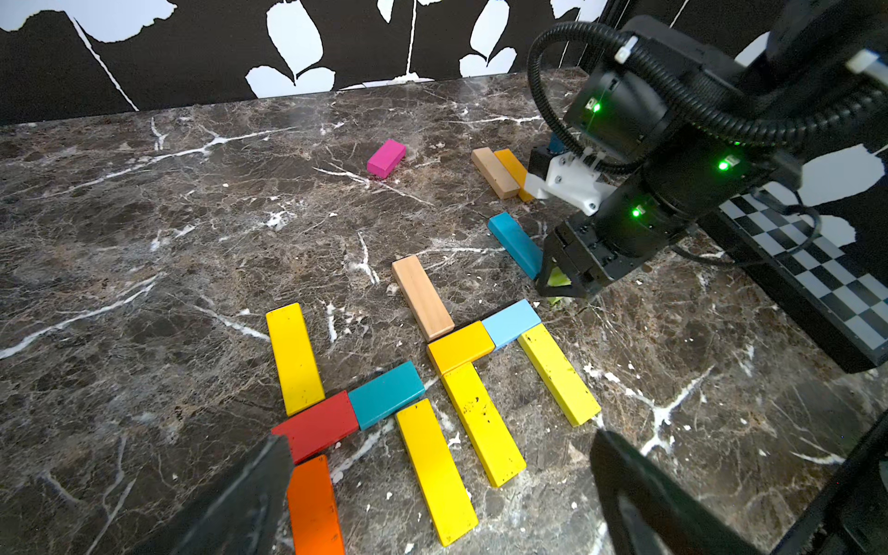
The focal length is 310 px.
From the jaws, how far left or right is the red block? Round it. Don't use digits.

left: nine centimetres

Would moving the gripper 5.7 centimetres in its pointing direction leave it still before the red block? Yes or no?

yes

